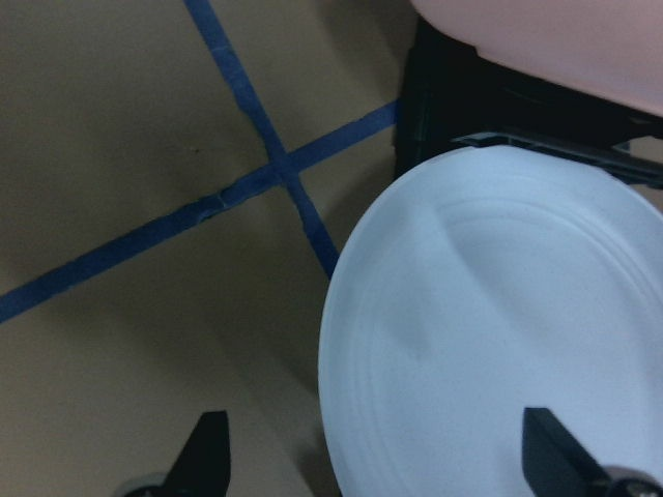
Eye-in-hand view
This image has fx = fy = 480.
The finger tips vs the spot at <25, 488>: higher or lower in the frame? In the frame, the finger tips appear higher than the spot at <25, 488>.
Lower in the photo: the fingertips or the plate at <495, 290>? In the photo, the fingertips appear lower than the plate at <495, 290>.
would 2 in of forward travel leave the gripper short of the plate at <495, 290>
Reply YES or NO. YES.
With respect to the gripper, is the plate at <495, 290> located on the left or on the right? I'd say right.
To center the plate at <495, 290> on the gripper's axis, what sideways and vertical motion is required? It's 2.4 in to the right and 1.2 in up in the gripper's frame.
